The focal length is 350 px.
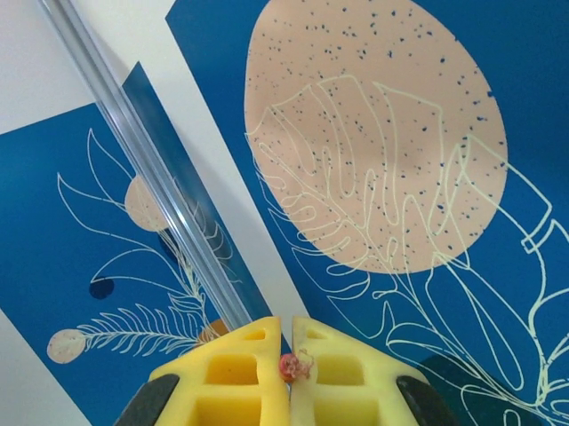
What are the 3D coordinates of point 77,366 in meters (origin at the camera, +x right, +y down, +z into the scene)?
(-0.312, 0.234, 0.527)

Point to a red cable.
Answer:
[291,365]

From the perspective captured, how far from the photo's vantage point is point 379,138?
238mm

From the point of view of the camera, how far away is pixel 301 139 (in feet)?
0.980

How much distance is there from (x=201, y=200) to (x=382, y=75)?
375 mm

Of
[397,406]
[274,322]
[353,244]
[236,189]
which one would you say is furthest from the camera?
[236,189]

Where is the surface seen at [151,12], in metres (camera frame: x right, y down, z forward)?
(-0.143, -0.218, 0.377)

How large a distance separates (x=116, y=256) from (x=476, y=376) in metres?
0.513

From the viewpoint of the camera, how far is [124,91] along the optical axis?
0.540 metres

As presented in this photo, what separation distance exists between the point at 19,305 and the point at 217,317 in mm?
306

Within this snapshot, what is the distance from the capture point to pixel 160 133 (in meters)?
0.520

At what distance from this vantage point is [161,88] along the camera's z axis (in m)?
0.448

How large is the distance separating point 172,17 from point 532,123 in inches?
13.31

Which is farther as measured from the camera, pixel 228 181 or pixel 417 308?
pixel 228 181

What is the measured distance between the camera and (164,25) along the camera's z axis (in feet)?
1.222

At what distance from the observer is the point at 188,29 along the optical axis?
1.123 ft

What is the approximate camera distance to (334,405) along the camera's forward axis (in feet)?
0.200

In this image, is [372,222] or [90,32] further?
[90,32]
